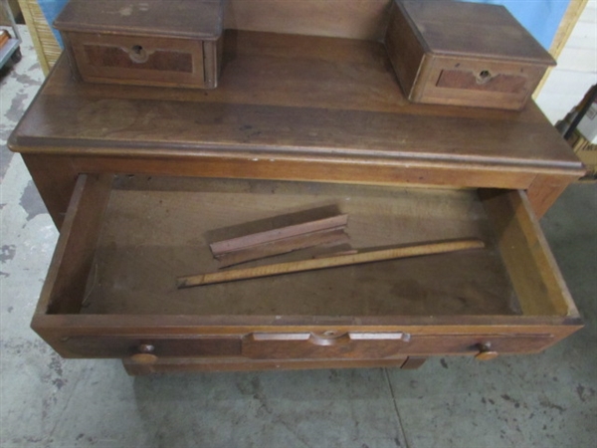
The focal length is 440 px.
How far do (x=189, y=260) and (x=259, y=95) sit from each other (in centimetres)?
37

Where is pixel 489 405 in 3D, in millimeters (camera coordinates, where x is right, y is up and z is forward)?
(495, -472, 1148)

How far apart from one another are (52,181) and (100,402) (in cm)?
56

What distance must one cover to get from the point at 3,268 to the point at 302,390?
3.01 ft

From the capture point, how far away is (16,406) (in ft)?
3.40

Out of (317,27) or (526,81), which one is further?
(317,27)

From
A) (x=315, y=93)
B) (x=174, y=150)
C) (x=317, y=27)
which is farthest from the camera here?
(x=317, y=27)

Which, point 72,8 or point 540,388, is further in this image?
point 540,388

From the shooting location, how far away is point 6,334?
3.77 ft

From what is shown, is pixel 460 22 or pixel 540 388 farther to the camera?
pixel 540 388

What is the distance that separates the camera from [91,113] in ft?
2.59

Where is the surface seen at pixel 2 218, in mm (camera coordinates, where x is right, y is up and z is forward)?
(-929, 17, 1387)

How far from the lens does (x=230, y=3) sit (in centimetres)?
103

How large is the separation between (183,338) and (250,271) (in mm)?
239

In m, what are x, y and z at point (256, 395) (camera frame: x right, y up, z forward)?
(-0.11, -0.43, 1.11)

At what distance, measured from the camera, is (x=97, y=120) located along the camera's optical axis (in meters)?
0.78

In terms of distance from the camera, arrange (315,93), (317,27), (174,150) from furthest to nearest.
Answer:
(317,27) → (315,93) → (174,150)

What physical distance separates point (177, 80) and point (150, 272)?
386 mm

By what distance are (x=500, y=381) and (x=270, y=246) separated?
750mm

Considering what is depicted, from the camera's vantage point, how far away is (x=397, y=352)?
81cm

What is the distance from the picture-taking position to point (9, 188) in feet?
4.83

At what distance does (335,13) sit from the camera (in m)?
1.06

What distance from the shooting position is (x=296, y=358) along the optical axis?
31.9 inches
